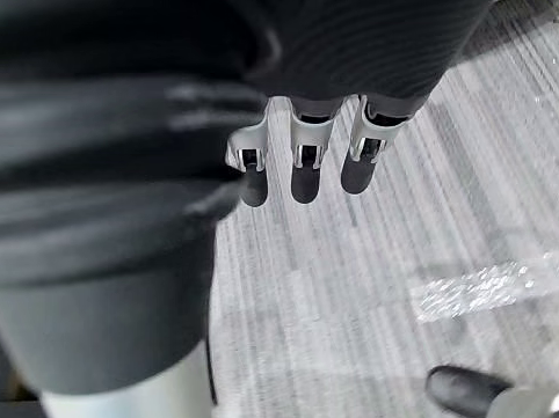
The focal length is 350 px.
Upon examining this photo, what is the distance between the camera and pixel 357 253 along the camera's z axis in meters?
0.592

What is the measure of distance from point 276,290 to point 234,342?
115 millimetres

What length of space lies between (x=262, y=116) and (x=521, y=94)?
0.707 meters

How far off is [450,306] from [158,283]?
568mm

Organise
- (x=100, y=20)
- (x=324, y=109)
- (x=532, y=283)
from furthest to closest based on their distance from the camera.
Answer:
(x=532, y=283), (x=324, y=109), (x=100, y=20)

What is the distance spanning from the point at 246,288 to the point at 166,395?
583mm

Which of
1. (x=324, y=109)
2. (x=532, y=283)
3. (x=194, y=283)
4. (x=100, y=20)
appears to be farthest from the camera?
(x=532, y=283)

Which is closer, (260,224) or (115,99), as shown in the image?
(115,99)

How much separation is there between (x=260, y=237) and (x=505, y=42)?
584 mm

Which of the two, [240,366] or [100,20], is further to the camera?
[240,366]

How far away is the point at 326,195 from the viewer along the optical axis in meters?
0.644

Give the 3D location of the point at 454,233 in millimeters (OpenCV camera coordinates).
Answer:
(282, 40, 562)

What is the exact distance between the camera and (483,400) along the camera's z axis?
1.551ft

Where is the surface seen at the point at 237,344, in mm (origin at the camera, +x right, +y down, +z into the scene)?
(-73, 235, 602)

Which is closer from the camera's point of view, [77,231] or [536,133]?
[77,231]

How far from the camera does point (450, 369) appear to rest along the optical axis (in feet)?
1.641

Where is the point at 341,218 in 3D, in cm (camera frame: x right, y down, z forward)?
(11.0, 1.7, 62.0)

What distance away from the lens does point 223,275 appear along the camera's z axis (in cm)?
65.2

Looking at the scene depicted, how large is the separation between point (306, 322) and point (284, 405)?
0.132 metres

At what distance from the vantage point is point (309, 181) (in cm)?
16.9

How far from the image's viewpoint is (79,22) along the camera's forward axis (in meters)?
0.039

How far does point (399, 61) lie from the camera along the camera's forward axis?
68 millimetres

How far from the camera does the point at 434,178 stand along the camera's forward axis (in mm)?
599
